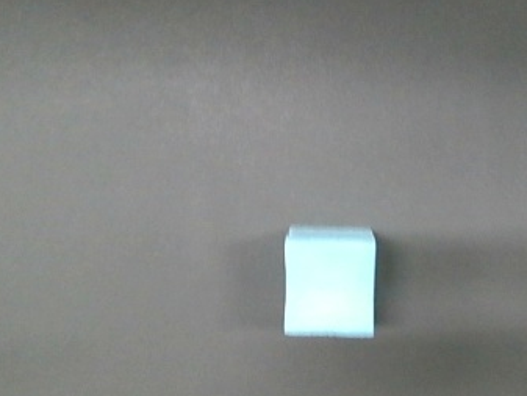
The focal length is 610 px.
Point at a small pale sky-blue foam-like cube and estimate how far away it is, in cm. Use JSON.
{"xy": [327, 259], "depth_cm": 38.3}
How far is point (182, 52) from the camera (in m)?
0.423
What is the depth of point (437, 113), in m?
0.431
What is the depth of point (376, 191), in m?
0.438
